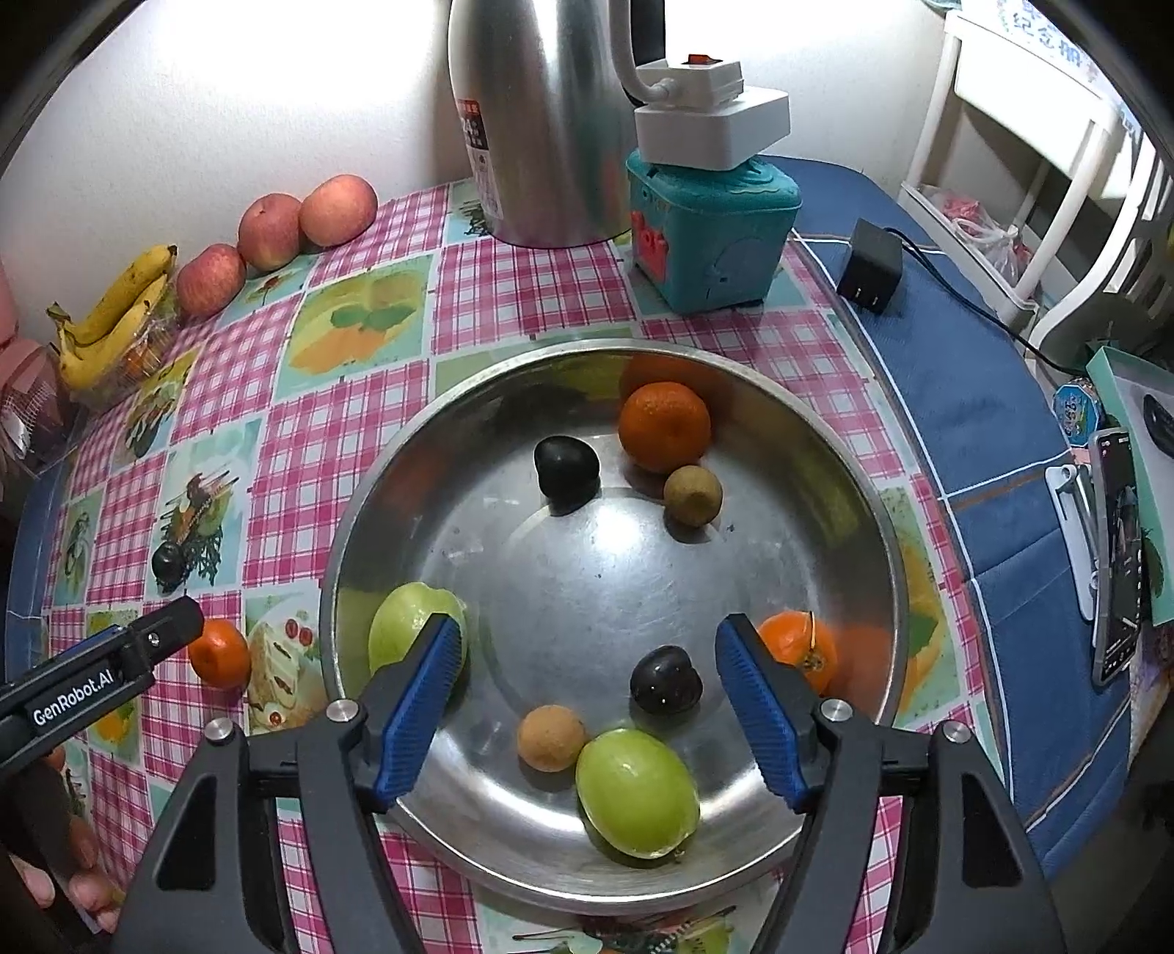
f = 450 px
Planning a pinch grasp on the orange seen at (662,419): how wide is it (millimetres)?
Approx. 39 millimetres
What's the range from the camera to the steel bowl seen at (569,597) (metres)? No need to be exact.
Approx. 0.19 metres
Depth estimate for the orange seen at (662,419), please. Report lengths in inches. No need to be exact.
Approx. 7 inches
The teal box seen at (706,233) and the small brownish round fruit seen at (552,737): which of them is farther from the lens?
The teal box
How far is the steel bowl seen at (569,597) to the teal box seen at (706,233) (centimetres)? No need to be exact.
Approx. 19 centimetres
